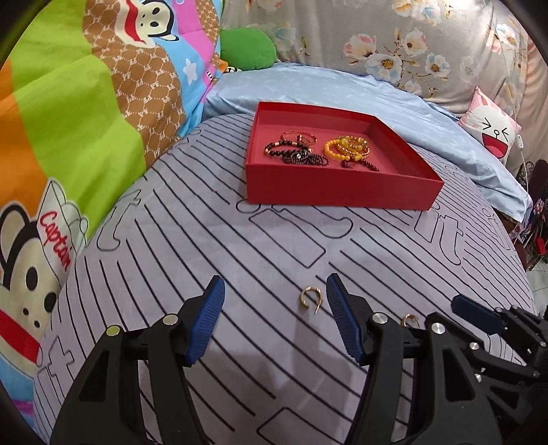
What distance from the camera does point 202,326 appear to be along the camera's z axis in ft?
0.26

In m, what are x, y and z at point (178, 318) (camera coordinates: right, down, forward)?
(-0.039, 0.039, 0.073)

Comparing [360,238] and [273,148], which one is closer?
[360,238]

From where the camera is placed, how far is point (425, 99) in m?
0.85

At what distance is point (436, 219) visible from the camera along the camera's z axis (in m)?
0.22

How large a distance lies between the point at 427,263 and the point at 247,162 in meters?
0.21

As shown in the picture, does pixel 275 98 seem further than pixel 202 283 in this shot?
Yes

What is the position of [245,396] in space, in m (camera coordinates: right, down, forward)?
(-0.018, 0.112, 0.100)

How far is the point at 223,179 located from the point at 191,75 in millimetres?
299

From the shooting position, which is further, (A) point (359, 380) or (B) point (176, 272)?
(B) point (176, 272)

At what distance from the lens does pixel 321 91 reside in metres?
0.52

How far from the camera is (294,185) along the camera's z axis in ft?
0.66

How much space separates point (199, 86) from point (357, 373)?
0.56m

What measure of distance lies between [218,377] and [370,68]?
134.7 centimetres

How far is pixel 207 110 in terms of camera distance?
1.415ft

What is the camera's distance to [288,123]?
37.7 centimetres

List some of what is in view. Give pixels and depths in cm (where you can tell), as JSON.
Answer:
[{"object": "red tray", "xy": [343, 192], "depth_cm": 20.8}, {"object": "floral pillow", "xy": [411, 41]}, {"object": "bright cartoon-monkey blanket", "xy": [86, 120]}, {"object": "light blue pillow", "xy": [343, 92], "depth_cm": 55.1}]

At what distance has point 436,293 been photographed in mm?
154
